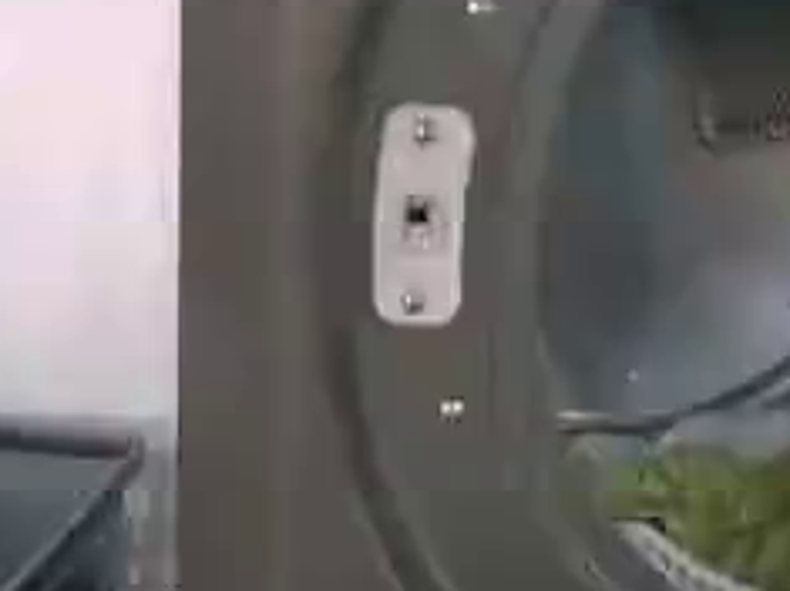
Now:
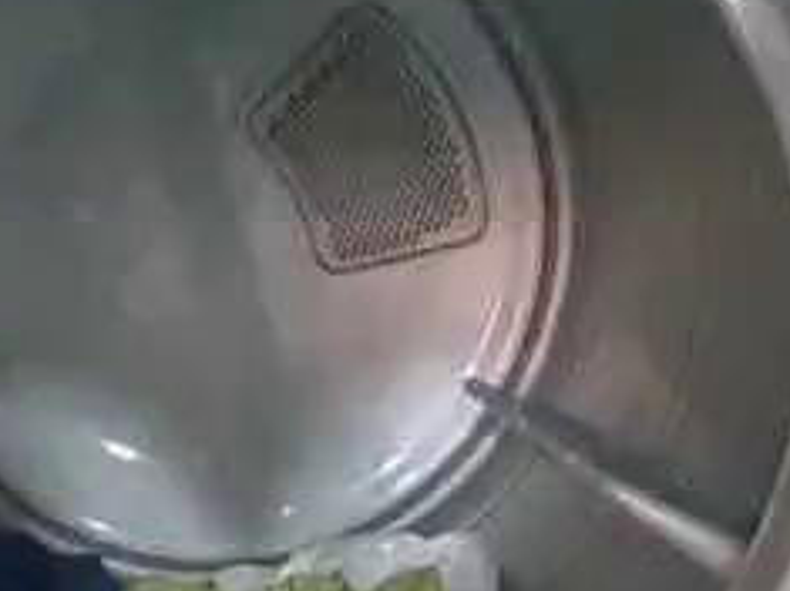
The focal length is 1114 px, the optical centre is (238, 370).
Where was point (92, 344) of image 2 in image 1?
hidden
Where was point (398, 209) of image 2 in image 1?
[785, 90]
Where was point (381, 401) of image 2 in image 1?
[747, 281]
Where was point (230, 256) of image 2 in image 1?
[611, 131]
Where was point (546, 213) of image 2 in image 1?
out of view
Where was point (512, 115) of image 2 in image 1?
out of view
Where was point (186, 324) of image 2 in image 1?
[561, 196]
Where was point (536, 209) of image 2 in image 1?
out of view
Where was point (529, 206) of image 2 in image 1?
out of view
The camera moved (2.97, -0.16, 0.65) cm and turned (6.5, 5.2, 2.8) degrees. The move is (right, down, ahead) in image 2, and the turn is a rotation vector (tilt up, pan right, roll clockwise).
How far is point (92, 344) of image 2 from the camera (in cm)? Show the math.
Same point in image 1: hidden, so can't triangulate
Depth by eye ≈ 12.1 cm
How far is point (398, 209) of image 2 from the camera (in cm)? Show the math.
Same point in image 1: (785, 90)
Lens distortion: small
Corrected for the turn = (785, 90) rotated by (-6.5, -5.2, -2.8) degrees = (644, 207)
Shift in x = 644 − 398 = 246 px
Pixels from centre = 644 − 238 = 406 px
Depth = (focal length × move right − pixels from centre × move ahead) ÷ shift = (1114 × 2.97 − 406 × 0.65) ÷ 246 = (3308.58 − 263.9) ÷ 246 = 3044.68 ÷ 246 = 12.4 cm
